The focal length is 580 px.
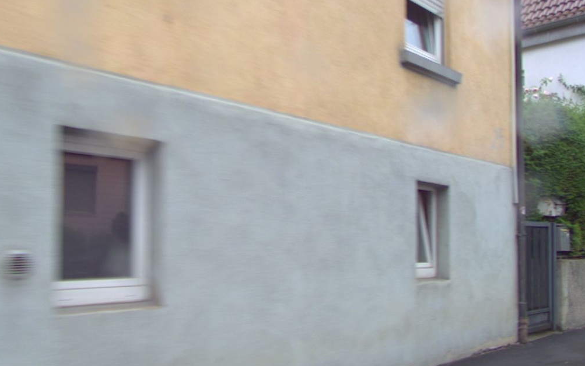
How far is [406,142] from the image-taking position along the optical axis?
551 cm

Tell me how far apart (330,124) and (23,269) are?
273 centimetres

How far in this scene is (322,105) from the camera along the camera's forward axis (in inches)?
183

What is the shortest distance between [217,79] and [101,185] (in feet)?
3.47

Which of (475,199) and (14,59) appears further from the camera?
(475,199)

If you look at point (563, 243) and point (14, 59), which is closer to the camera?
point (14, 59)

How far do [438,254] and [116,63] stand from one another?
13.4ft

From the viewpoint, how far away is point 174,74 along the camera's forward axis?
3507 mm

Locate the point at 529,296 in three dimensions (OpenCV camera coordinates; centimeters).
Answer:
(278, 132, 739)

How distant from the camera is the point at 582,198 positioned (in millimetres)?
9072

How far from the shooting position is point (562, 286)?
8466 millimetres

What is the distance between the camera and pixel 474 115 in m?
6.75

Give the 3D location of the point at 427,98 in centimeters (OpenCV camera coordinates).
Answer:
(125, -77, 589)

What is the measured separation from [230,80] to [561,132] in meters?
6.59

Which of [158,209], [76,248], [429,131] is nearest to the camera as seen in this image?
[76,248]

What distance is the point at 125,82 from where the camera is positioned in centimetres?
316

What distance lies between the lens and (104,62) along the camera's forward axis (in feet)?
10.3

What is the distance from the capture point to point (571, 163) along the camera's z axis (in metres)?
8.86

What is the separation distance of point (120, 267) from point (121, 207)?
1.12 ft

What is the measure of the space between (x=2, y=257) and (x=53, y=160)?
0.54 metres

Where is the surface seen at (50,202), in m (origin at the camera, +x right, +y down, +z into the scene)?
(-1.22, 0.09, 2.77)

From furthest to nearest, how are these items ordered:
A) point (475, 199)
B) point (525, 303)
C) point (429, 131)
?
1. point (525, 303)
2. point (475, 199)
3. point (429, 131)

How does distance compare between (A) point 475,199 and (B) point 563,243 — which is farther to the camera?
(B) point 563,243
